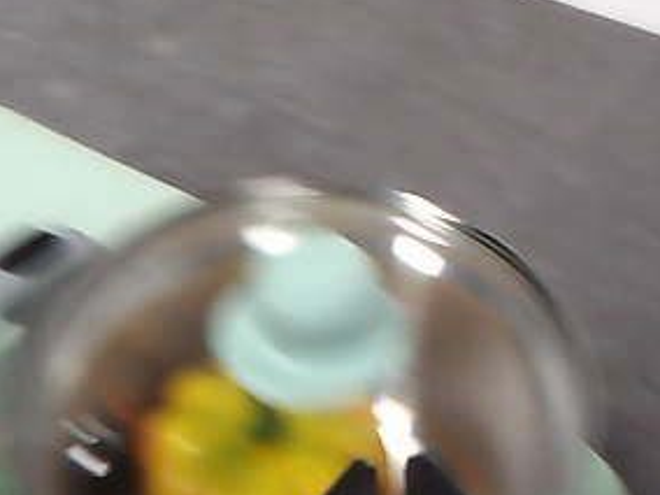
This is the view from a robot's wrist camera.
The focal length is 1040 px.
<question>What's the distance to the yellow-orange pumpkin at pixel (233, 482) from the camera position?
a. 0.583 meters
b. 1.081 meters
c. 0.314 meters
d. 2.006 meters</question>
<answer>c</answer>
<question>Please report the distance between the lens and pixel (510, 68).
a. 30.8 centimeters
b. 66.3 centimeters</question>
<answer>b</answer>
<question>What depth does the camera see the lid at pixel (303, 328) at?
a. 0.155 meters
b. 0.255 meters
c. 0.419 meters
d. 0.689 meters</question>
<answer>b</answer>
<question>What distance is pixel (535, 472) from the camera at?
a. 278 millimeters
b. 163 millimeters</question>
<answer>a</answer>
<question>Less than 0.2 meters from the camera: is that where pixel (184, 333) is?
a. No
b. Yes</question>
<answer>a</answer>
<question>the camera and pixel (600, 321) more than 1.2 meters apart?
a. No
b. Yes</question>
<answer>a</answer>
